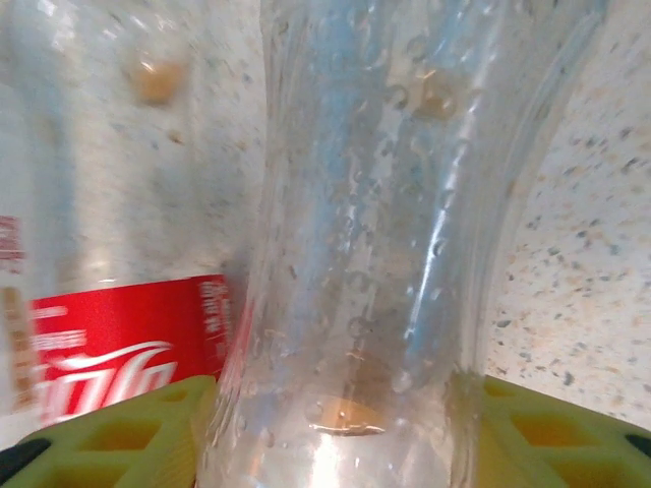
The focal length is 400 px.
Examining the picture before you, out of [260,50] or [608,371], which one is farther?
[260,50]

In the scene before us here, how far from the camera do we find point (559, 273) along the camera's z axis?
0.129 metres

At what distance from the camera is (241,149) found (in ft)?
0.544

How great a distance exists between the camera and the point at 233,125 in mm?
167

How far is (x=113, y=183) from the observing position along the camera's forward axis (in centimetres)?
18.6

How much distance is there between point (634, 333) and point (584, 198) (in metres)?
0.045

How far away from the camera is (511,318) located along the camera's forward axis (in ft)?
0.438

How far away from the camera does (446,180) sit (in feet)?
0.419

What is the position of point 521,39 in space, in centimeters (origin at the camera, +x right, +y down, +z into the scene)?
(5.9, -6.4, 12.0)

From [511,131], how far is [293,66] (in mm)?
82

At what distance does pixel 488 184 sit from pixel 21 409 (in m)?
0.189

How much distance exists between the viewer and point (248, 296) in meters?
0.161

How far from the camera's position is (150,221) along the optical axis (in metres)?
0.179

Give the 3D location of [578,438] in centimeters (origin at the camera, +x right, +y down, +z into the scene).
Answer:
(4.4, 3.3, 6.9)

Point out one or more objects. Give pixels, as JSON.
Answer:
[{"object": "clear bottle", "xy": [366, 225]}]

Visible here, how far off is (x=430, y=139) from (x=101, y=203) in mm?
154

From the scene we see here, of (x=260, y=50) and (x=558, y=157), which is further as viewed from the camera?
(x=260, y=50)
